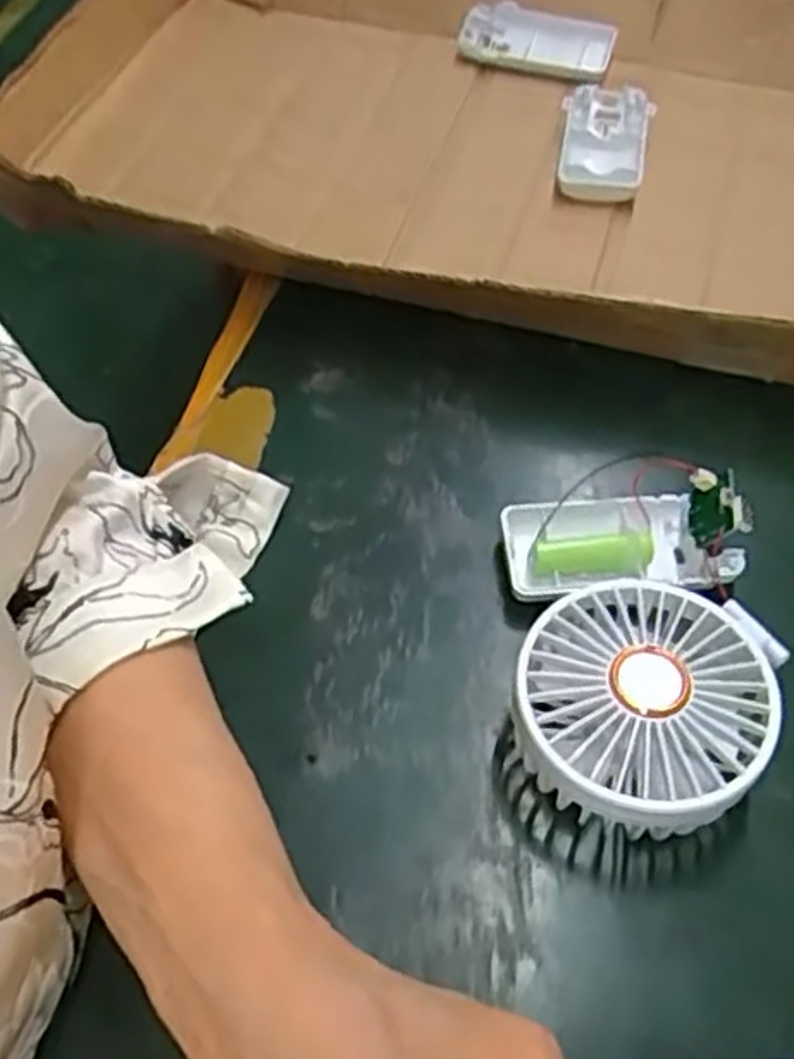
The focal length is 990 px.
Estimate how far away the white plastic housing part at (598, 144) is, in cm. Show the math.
Edges: (604, 86), (604, 205)
Real size ≈ 6.6 cm
Size in the image = 205 - 86 = 119 px
Distance from the camera = focal length · real size / size in the image = 990 · 6.6 / 119 = 54.9 cm
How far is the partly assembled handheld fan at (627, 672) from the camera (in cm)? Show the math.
Edges: (643, 456), (643, 838)
Real size ≈ 14.2 cm
Size in the image = 838 - 456 = 382 px
Distance from the camera = focal length · real size / size in the image = 990 · 14.2 / 382 = 36.8 cm
